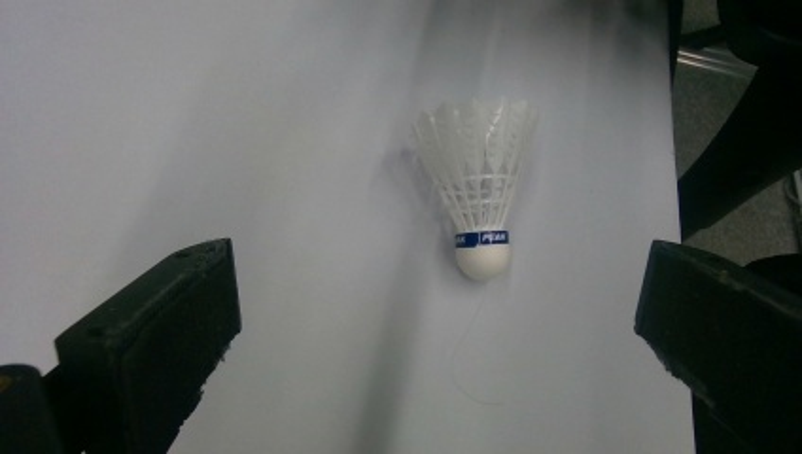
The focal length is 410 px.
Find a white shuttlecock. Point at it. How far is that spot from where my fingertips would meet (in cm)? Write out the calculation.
Where the fingertips would meet: pixel (436, 254), depth ≈ 11.4 cm
White shuttlecock: pixel (471, 135), depth ≈ 17.9 cm
Ahead = object depth − fingertip depth = 17.9 − 11.4 = 6.5 cm
Right of the fingertips ≈ 2.1 cm
Down from the fingertips ≈ -4.8 cm
Straight-line distance = √(ahead² + right² + down²) = √(6.5² + 2.1² + (-4.8)²) = 8.3 cm
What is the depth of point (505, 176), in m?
0.18
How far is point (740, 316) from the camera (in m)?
0.07
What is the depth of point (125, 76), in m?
0.24
